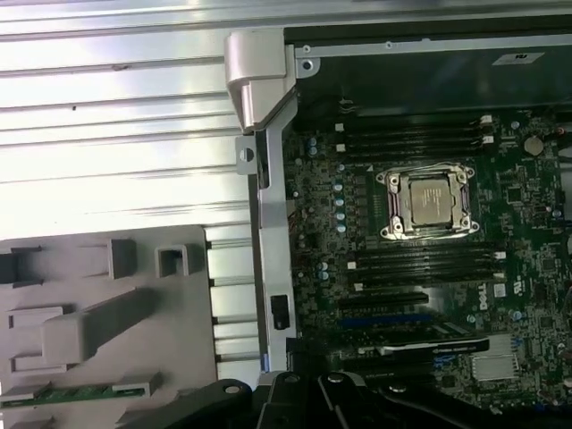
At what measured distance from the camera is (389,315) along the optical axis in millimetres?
355

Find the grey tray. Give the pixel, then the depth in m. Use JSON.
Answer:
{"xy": [182, 340], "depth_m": 0.363}

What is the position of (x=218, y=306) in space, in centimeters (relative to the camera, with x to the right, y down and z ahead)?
(-6.9, 9.0, 37.0)

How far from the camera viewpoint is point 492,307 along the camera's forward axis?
358 millimetres

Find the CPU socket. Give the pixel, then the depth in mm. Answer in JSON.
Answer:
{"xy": [427, 201], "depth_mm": 353}

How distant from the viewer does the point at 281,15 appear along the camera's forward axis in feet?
1.249

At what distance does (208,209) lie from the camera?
0.374 metres

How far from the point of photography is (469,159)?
1.187ft

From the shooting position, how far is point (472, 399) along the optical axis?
0.355 meters

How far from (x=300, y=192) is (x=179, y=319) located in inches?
7.09

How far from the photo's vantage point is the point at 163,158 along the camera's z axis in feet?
1.230

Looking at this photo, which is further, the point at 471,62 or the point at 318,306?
the point at 318,306

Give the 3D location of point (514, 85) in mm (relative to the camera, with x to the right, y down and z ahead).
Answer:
(199, -117, 304)

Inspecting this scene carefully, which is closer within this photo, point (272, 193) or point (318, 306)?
point (272, 193)

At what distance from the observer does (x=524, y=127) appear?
14.37 inches

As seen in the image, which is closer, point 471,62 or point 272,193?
point 272,193

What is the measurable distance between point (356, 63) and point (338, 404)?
20.1 cm

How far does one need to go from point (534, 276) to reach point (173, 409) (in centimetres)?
39.2

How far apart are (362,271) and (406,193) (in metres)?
0.089
